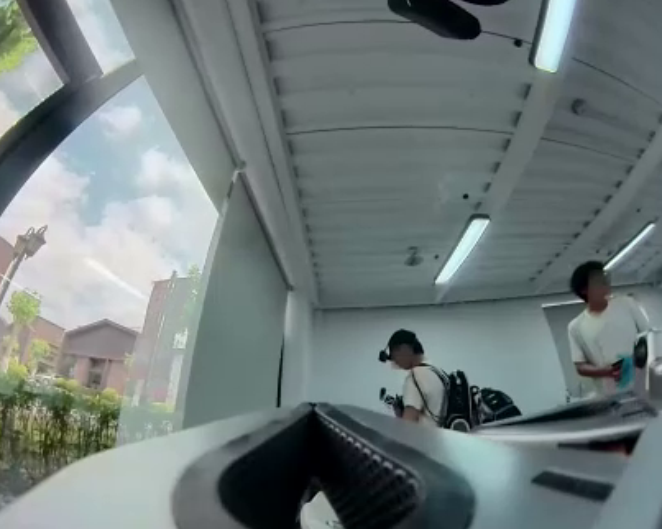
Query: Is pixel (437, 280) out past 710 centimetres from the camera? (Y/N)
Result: N
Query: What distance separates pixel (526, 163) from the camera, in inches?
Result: 67.7
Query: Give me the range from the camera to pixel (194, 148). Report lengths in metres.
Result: 1.062
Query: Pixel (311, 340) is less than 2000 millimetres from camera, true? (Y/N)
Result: N
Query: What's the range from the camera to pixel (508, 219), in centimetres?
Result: 261.2
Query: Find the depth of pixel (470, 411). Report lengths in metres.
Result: 1.093
